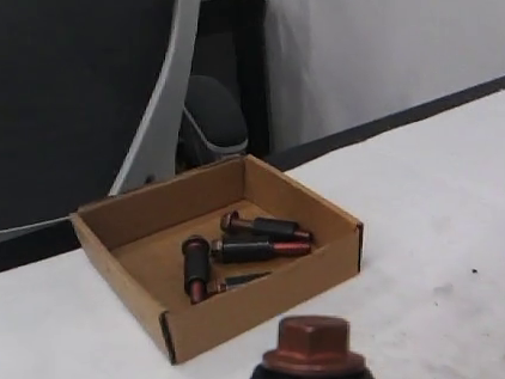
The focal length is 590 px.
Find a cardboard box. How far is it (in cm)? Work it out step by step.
Location: (131, 233)
Edges: (116, 293), (313, 193)
Apparent size = √((313 - 116)² + (293 - 193)²) = 221 px
Real size ≈ 16.6 cm
Depth = focal length × real size / apparent size = 590 × 16.6 / 221 = 44.3 cm
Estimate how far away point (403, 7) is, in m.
1.030
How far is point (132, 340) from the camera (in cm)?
39.1
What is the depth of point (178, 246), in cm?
47.9
